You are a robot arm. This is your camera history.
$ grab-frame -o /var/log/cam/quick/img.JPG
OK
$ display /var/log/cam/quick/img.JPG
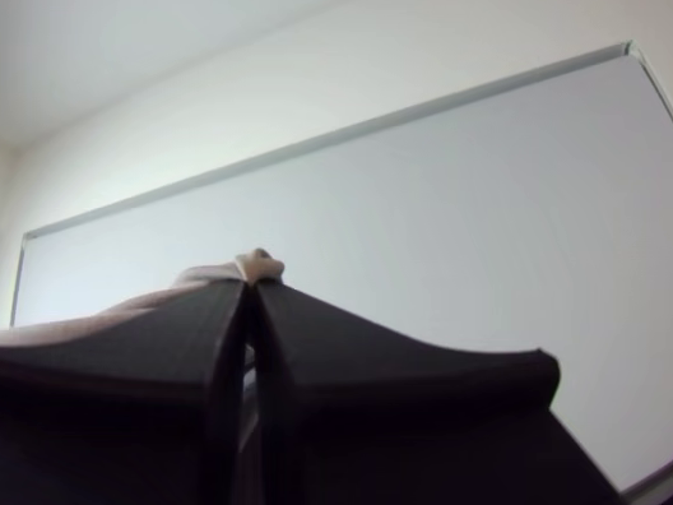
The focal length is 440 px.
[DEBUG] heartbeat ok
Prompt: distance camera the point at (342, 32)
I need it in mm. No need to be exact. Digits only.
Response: 973

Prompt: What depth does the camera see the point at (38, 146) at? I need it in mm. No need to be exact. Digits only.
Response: 1329

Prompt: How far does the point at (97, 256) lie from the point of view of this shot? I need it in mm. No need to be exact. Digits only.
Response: 1045

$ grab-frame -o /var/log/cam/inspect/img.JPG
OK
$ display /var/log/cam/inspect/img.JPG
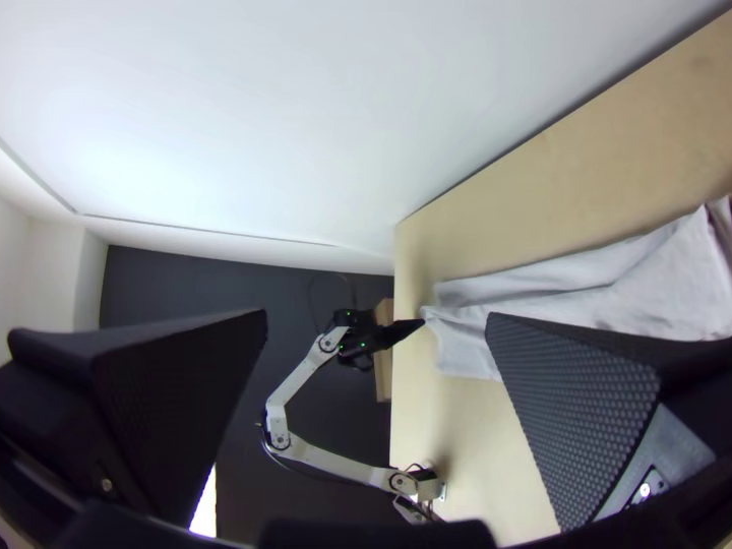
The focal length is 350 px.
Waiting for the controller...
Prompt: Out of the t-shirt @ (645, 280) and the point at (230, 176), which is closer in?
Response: t-shirt @ (645, 280)

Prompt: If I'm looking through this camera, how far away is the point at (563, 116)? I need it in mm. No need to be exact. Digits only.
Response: 454

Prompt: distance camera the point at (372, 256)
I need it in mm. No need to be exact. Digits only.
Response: 1540

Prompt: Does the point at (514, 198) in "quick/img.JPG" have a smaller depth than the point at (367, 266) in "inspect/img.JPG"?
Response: Yes

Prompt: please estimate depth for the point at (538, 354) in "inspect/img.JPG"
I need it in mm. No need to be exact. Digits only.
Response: 78

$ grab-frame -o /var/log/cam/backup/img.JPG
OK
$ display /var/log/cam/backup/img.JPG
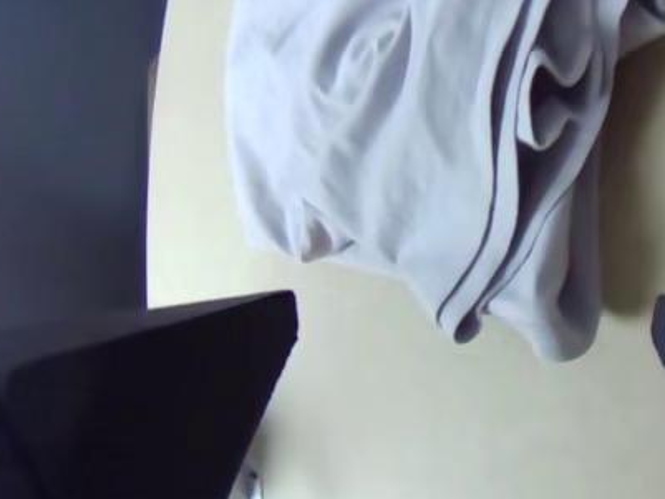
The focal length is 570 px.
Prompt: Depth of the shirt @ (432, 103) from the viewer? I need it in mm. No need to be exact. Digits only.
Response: 237

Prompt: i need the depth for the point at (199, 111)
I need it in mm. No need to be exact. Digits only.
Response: 560

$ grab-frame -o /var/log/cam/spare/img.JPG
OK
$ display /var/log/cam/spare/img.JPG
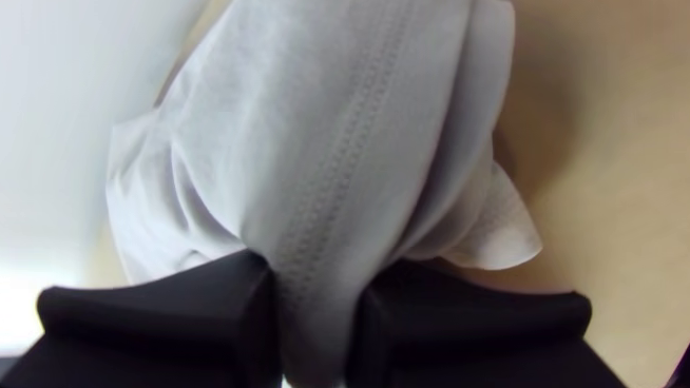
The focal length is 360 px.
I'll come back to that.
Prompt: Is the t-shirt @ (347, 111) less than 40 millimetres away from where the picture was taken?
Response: No

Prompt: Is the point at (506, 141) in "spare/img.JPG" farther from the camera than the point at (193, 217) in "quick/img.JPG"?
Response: No

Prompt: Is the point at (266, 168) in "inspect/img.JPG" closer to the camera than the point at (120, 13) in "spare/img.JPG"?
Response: No

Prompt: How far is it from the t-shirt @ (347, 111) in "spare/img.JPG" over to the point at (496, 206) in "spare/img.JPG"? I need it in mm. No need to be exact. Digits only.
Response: 56

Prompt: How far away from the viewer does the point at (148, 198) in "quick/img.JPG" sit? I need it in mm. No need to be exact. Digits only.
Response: 1038

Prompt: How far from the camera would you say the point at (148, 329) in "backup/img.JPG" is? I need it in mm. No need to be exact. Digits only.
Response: 72

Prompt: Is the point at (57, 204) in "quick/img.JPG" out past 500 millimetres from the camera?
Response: Yes

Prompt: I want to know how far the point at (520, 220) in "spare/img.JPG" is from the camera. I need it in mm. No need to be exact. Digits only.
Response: 102

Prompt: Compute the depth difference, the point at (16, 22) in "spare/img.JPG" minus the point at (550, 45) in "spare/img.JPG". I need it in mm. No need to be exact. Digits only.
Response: 70

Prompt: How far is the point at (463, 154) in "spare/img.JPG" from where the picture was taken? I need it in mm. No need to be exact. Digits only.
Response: 77

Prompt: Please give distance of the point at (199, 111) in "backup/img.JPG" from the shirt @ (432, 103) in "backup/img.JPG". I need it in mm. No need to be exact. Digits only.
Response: 377

